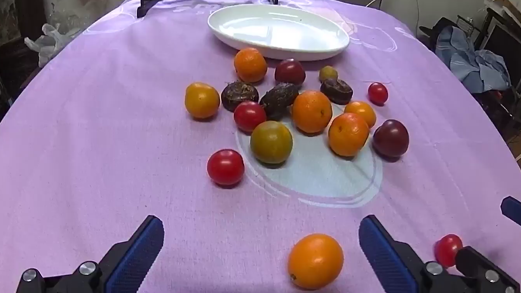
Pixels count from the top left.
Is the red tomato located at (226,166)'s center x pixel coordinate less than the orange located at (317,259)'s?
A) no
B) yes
B) yes

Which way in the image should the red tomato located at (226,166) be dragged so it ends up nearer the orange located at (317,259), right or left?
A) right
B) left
A) right

